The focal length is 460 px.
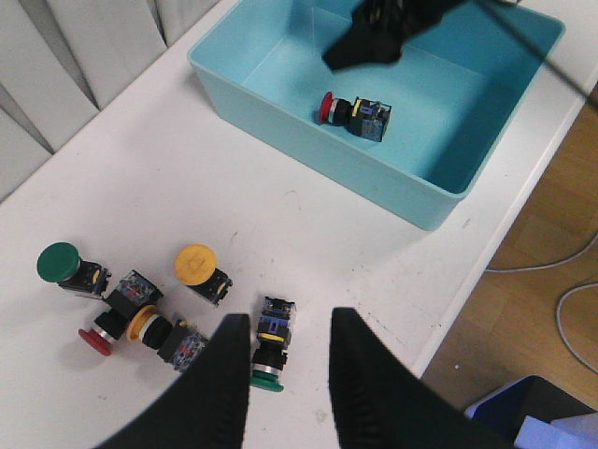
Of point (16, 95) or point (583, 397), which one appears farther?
point (583, 397)

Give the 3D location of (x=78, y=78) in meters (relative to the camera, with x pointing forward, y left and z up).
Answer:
(0.492, 0.236, 0.134)

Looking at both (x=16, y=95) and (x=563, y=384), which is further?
(x=563, y=384)

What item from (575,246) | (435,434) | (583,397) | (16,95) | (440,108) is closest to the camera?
(435,434)

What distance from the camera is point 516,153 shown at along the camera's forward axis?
20.05 inches

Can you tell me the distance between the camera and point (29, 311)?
19.10 inches

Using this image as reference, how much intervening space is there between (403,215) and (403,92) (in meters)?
0.157

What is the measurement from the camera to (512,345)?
1241 millimetres

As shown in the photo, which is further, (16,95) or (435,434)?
(16,95)

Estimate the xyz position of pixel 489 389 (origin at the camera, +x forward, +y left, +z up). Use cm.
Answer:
(119.8, -49.2, -48.2)

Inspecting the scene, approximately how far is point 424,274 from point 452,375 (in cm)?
88.4

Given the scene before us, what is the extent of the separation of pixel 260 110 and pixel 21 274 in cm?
31.4

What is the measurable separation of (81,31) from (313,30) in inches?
10.70

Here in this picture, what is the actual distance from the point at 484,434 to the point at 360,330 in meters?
0.037

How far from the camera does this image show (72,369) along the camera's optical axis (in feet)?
1.507

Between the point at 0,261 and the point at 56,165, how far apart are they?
12.2 centimetres

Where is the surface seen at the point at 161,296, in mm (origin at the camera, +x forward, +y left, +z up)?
(453, 136, -91)

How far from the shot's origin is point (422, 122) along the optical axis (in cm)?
52.5

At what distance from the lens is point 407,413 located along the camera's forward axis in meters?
0.075

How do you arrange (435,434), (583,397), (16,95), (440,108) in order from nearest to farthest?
1. (435,434)
2. (16,95)
3. (440,108)
4. (583,397)

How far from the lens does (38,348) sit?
0.470 meters

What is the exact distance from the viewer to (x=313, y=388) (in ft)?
1.417

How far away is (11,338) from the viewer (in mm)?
477
